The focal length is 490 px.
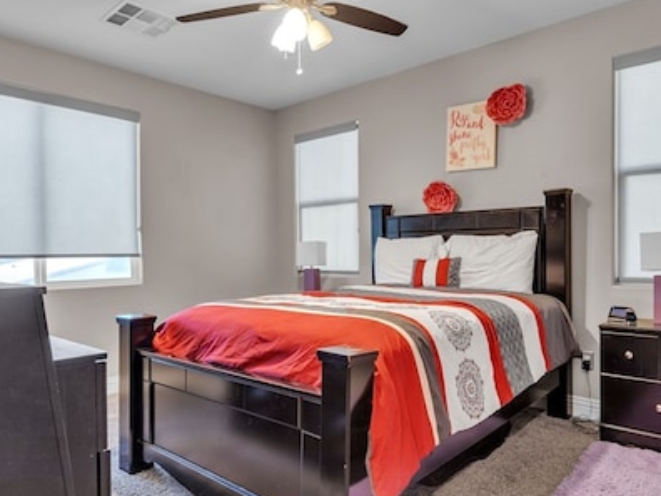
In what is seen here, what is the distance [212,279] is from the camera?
4641 millimetres

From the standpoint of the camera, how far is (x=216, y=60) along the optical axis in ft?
12.7

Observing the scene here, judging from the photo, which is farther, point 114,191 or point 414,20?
point 114,191

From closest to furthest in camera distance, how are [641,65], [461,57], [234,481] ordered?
[234,481] < [641,65] < [461,57]

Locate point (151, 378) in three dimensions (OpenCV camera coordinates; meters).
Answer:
(-0.82, 0.60, 2.27)

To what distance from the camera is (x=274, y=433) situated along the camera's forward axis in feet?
5.63

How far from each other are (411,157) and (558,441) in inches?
93.7

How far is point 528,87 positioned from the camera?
3.42m

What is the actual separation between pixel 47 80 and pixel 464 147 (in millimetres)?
3094

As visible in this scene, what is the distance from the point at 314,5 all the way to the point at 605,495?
8.53 feet

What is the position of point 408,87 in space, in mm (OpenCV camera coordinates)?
(653, -1337, 4116)

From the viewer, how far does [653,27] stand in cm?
292

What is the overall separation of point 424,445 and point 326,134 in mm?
3583

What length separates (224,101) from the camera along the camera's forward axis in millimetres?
4764

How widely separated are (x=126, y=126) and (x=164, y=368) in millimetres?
2574

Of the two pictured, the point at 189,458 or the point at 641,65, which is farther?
the point at 641,65

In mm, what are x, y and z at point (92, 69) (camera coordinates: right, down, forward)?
(-1829, -1373, 3856)

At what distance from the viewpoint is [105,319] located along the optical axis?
3.86 meters

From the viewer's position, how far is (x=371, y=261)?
4319 millimetres

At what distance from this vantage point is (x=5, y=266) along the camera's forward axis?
3473 mm

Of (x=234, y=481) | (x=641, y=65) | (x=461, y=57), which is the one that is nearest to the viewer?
(x=234, y=481)

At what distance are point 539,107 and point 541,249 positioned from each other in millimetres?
984
